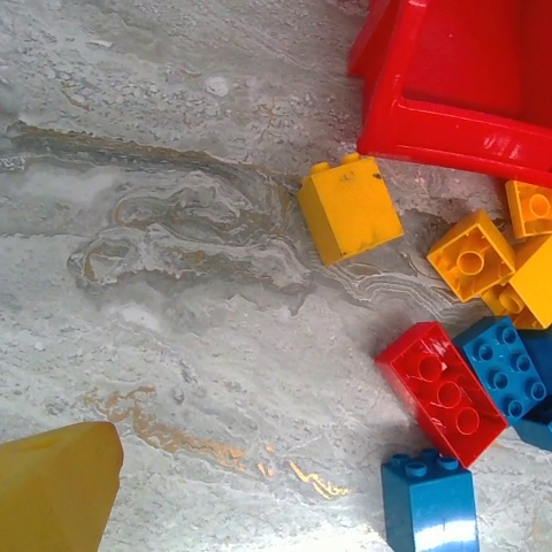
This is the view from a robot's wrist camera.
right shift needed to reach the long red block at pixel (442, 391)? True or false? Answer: true
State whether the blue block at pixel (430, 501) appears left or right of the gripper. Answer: right
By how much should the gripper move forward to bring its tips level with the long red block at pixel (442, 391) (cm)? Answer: 10.5cm
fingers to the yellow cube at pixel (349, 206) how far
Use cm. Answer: 12.4cm
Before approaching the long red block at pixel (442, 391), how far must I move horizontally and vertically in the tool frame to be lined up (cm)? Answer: right 4.8cm; down 7.3cm
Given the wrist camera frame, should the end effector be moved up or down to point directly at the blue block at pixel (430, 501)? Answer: down
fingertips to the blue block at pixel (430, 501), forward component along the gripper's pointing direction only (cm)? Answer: 6.5cm
